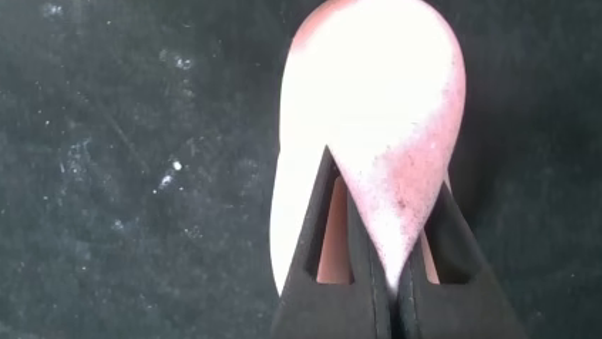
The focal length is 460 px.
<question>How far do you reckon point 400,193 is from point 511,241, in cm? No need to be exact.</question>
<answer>8</answer>
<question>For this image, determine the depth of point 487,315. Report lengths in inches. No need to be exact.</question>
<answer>3</answer>
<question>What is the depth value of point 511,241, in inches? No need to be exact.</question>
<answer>6</answer>
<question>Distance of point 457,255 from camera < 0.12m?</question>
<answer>yes</answer>
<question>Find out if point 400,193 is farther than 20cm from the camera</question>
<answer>no</answer>
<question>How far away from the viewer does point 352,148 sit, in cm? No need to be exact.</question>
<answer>9</answer>
